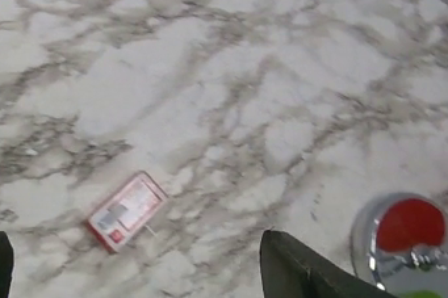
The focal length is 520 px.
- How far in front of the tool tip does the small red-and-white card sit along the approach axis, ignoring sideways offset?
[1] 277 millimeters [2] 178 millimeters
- [2] 178 millimeters
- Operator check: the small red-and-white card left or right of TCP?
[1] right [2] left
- [2] left
